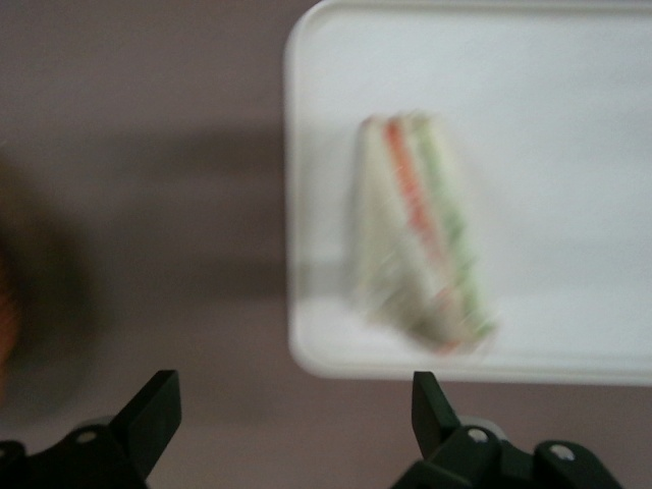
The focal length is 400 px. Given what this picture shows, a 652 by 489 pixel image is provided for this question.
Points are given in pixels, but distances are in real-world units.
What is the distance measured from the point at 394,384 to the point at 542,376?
4.88 inches

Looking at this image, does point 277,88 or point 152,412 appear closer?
point 152,412

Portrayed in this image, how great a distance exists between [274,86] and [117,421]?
21.4 centimetres

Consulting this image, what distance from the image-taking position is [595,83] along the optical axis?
0.251m

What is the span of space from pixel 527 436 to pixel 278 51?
1.239ft

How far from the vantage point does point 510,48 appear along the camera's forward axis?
245 millimetres

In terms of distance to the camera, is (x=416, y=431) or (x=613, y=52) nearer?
(x=416, y=431)

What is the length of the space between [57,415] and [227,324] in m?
0.194

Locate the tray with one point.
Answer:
[571, 122]

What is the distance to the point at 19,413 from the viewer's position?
36.1cm

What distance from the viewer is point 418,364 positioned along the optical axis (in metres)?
0.328

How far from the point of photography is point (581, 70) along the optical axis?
24.9 cm

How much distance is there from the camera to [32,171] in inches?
11.11

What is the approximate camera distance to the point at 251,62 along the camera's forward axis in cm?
25.3

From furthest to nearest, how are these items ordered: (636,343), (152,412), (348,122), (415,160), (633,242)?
(636,343), (633,242), (348,122), (415,160), (152,412)

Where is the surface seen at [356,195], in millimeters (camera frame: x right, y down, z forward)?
(19, -39, 280)

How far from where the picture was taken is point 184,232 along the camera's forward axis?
296mm

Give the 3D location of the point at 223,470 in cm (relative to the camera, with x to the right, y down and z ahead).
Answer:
(-10.2, 21.5, 38.2)

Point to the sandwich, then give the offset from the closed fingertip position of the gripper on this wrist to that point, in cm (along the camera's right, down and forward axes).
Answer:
[418,234], offset (6.2, -6.1, 5.6)
